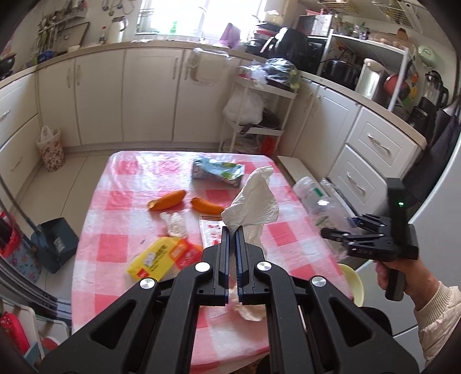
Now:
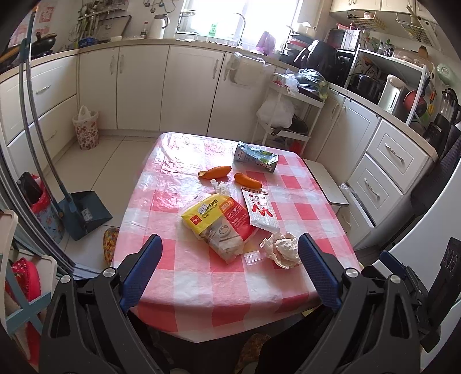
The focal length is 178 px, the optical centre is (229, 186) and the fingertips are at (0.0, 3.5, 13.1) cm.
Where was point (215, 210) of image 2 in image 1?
[164, 259]
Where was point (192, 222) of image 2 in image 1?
[140, 277]
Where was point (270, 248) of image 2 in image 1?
[235, 301]
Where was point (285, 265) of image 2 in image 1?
[256, 317]
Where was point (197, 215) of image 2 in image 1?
[143, 269]
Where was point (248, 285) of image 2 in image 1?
[214, 341]
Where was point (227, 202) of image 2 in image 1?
[178, 246]
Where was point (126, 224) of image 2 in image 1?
[76, 281]
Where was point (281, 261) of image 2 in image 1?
[251, 312]
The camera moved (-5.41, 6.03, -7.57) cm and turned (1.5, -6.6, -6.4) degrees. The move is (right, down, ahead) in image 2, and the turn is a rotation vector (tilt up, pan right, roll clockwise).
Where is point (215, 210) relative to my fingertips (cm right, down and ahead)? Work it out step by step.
In image 1: (164, 259)
Lens distortion: too large to triangulate
Estimated depth ≈ 31.3 cm
Right of the camera = (x − centre x) × depth / focal length = (215 − 229) × 31.3 / 178 = -2.5 cm
Down from the camera = (y − centre y) × depth / focal length = (210 − 186) × 31.3 / 178 = 4.2 cm
From the fingertips = (right, down, depth) − fingertips = (-2.5, 4.2, 31.3) − (0.0, 3.5, 13.1) = (-2.5, 0.7, 18.2) cm
Is that point where the fingertips would close? no
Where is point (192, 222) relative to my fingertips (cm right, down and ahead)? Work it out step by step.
In image 1: (140, 277)
Lens distortion: too large to triangulate
Estimated depth ≈ 28.7 cm
Right of the camera = (x − centre x) × depth / focal length = (192 − 229) × 28.7 / 178 = -6.0 cm
Down from the camera = (y − centre y) × depth / focal length = (222 − 186) × 28.7 / 178 = 5.8 cm
From the fingertips = (right, down, depth) − fingertips = (-6.0, 5.8, 28.7) − (0.0, 3.5, 13.1) = (-6.0, 2.3, 15.6) cm
Is that point where the fingertips would close? no
